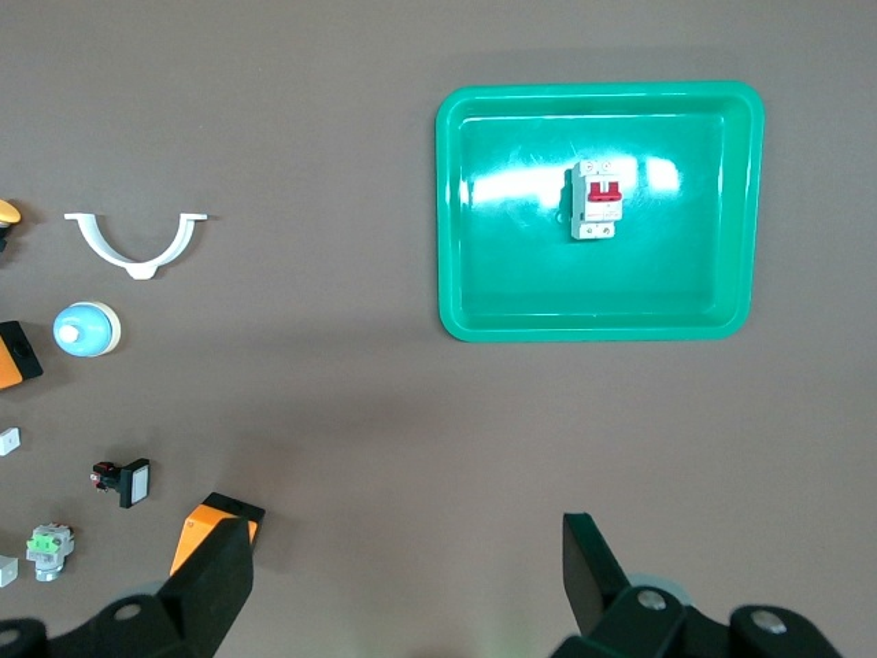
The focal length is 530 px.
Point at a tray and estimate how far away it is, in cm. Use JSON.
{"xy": [672, 280], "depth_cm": 58.5}
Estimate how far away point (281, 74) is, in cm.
56.5
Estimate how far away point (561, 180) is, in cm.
57.2
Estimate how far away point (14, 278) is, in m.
0.611
